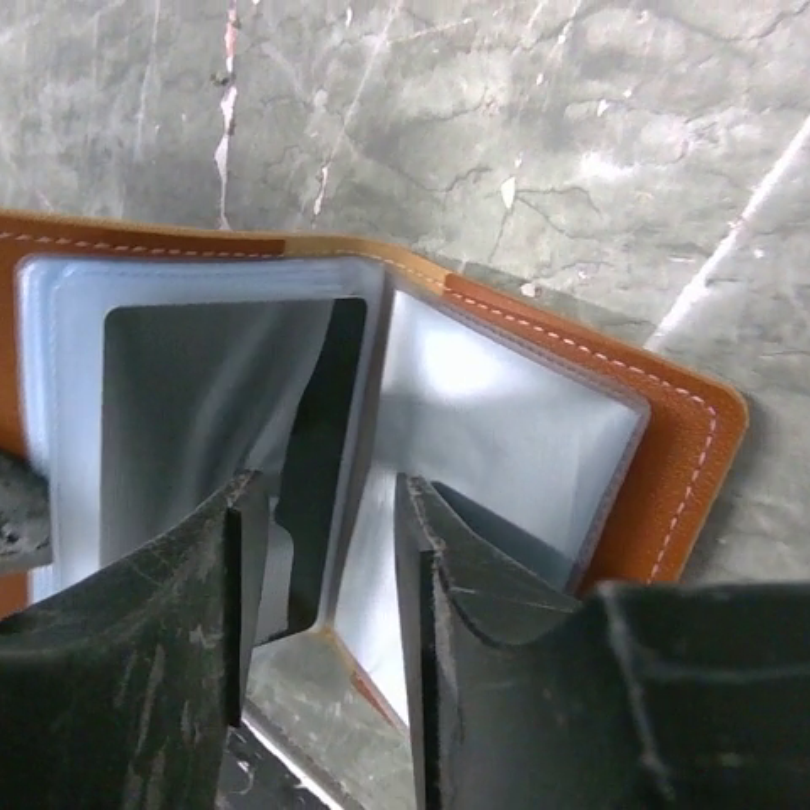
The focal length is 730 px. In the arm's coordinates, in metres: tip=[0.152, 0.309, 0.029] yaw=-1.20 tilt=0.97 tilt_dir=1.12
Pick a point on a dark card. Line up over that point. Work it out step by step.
Dark card: pixel (309, 442)
Where the gripper would land: (364, 481)
Gap right in the image ≈ -0.008 m
Gap up in the image ≈ 0.008 m
Image right, in the arm's axes = (cos(yaw), sin(yaw)) = (cos(-1.20), sin(-1.20)) = (0.362, -0.932)
Image up, in the arm's axes = (-sin(yaw), cos(yaw)) = (0.932, 0.362)
Move = gap right · image right + gap up · image up = -0.008 · (0.362, -0.932) + 0.008 · (0.932, 0.362) = (0.005, 0.010) m
Target = tip + move = (0.152, 0.309) + (0.005, 0.010) = (0.157, 0.319) m
Distance to move = √(0.005² + 0.010²) = 0.011 m
Already lined up (within 0.02 m)? 0.011 < 0.02, so yes
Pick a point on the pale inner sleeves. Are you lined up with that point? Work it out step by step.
Pale inner sleeves: pixel (490, 441)
Where the gripper would land: (364, 481)
Gap right in the image ≈ 0.032 m
Gap up in the image ≈ 0.016 m
Image right, in the arm's axes = (cos(yaw), sin(yaw)) = (cos(-1.20), sin(-1.20)) = (0.362, -0.932)
Image up, in the arm's axes = (-sin(yaw), cos(yaw)) = (0.932, 0.362)
Move = gap right · image right + gap up · image up = 0.032 · (0.362, -0.932) + 0.016 · (0.932, 0.362) = (0.026, -0.024) m
Target = tip + move = (0.152, 0.309) + (0.026, -0.024) = (0.178, 0.285) m
Distance to move = √(0.026² + (-0.024)²) = 0.035 m
Lined up (within 0.02 m)? 0.035 ≥ 0.02, so no
